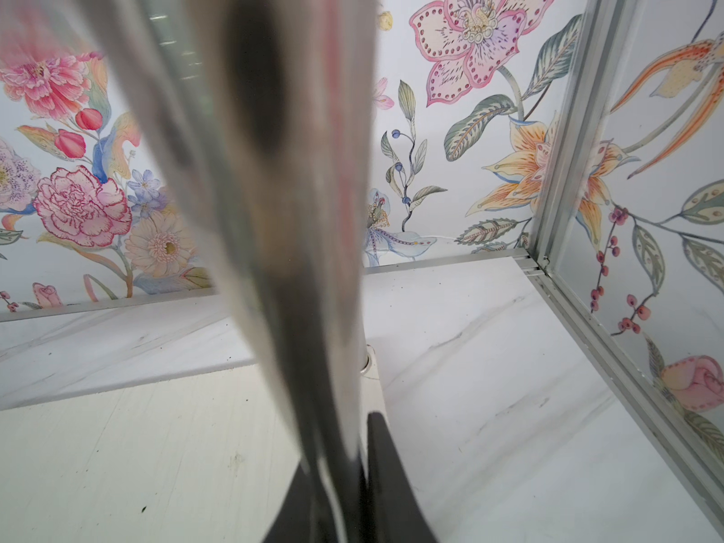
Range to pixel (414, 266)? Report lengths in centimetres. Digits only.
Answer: 54.9
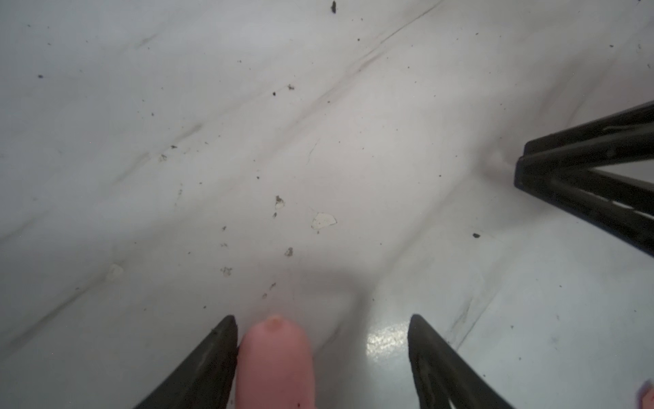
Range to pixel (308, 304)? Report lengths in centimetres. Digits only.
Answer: 11.2
